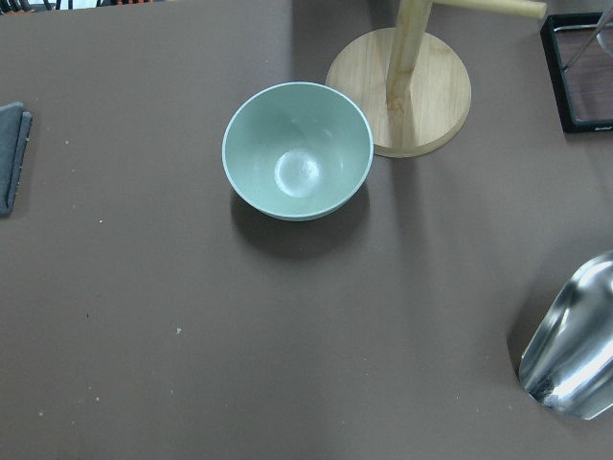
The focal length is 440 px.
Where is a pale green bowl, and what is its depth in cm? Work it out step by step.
Position in the image: (297, 148)
Edges: (246, 201), (348, 99)
Size in the image = sqrt((348 - 246)^2 + (201 - 99)^2) = 144 px
Actual size ≈ 13.2 cm
Distance = focal length * actual size / size in the image = 440 * 13.2 / 144 = 40.3 cm
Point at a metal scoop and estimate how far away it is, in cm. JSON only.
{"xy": [567, 359], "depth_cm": 35.9}
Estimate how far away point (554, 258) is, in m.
0.41
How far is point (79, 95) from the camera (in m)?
0.48
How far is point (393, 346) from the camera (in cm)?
39.0
